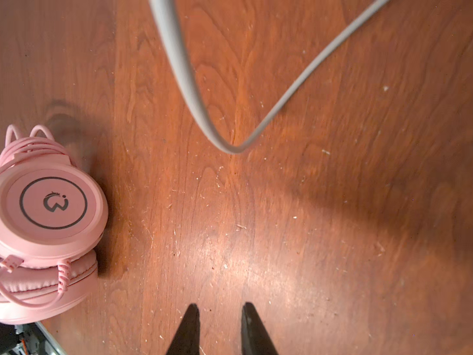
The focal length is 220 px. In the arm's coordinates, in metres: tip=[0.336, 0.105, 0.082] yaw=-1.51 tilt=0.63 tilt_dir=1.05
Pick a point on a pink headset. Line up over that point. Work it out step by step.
Pink headset: at (40, 210)
Where the gripper would land: (271, 252)
Offset right in the picture ≈ -0.193 m
Offset up in the picture ≈ 0.020 m
Picture right, in the arm's axes = (cos(yaw), sin(yaw)) = (cos(-1.51), sin(-1.51)) = (0.061, -0.998)
Picture up, in the arm's axes = (-sin(yaw), cos(yaw)) = (0.998, 0.061)
Move = offset right × picture right + offset up × picture up = -0.193 × (0.061, -0.998) + 0.020 × (0.998, 0.061) = (0.008, 0.194) m
Target = tip + move = (0.336, 0.105) + (0.008, 0.194) = (0.344, 0.299) m
Length of the move = √(0.008² + 0.194²) = 0.194 m
Lined up before moving (within 0.02 m)? 0.194 ≥ 0.02, so no
